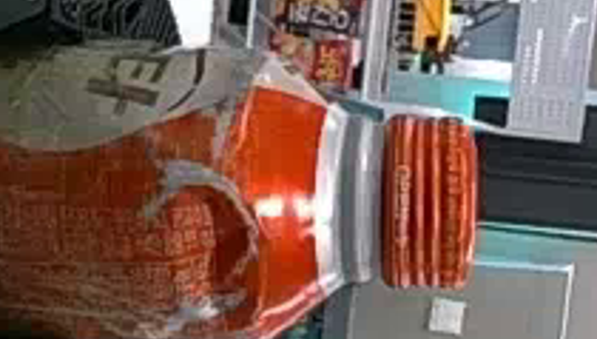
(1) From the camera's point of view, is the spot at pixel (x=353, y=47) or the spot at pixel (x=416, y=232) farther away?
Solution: spot at pixel (x=353, y=47)
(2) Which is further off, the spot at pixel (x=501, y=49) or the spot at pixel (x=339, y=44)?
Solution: spot at pixel (x=501, y=49)
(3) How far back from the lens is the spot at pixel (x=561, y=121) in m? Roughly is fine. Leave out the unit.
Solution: 1.5
